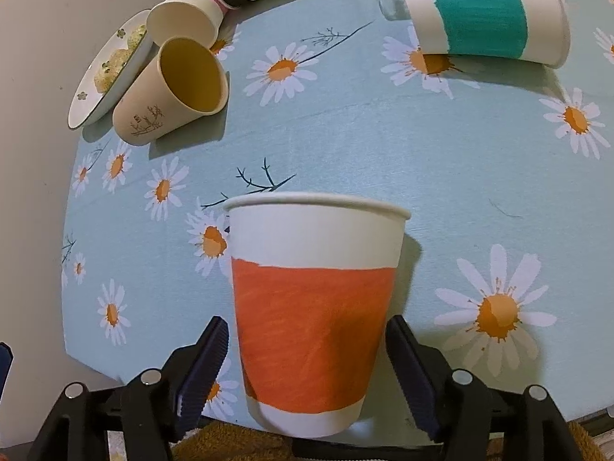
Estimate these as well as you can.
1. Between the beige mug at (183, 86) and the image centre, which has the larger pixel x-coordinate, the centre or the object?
The centre
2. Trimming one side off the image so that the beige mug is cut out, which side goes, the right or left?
Left
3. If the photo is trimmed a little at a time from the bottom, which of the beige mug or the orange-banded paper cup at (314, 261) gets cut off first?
The orange-banded paper cup
